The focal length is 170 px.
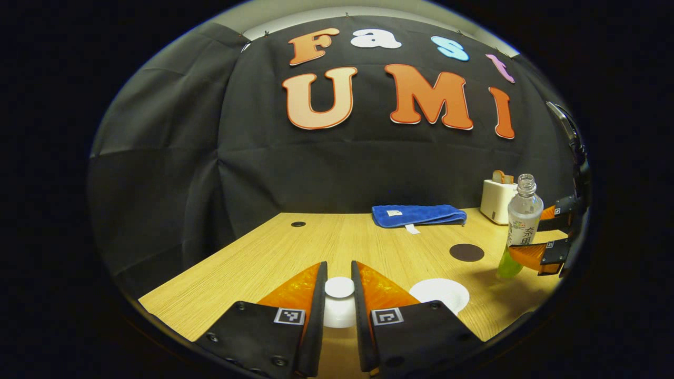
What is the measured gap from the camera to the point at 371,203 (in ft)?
2.282

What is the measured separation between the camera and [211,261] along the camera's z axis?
30.0 cm

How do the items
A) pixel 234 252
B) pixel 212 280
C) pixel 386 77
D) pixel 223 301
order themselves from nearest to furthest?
pixel 223 301 → pixel 212 280 → pixel 234 252 → pixel 386 77

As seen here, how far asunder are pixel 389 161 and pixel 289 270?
0.546 meters

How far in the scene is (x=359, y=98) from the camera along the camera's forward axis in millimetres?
570

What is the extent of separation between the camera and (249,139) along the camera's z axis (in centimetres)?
63.7

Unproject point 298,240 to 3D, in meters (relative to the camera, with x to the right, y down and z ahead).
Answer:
(-0.118, 0.164, 0.478)

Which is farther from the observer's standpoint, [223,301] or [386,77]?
[386,77]

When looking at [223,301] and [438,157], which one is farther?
[438,157]

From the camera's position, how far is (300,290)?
95 mm

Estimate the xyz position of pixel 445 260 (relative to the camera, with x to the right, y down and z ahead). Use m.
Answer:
(0.256, 0.183, 0.311)

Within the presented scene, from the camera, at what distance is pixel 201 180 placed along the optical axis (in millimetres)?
505

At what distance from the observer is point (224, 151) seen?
60.4 cm

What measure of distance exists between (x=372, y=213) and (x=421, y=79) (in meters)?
0.694

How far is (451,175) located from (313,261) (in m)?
0.632

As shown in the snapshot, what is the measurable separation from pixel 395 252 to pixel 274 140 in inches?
26.12

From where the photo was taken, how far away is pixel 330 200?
28.50 inches
